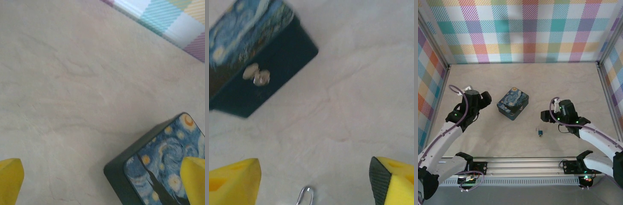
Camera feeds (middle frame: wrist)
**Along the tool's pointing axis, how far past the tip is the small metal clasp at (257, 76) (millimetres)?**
about 140 millimetres

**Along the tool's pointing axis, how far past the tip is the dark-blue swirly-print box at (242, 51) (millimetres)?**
about 145 millimetres

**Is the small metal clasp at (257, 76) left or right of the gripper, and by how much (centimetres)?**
left by 7 centimetres

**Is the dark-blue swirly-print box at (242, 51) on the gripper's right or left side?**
left

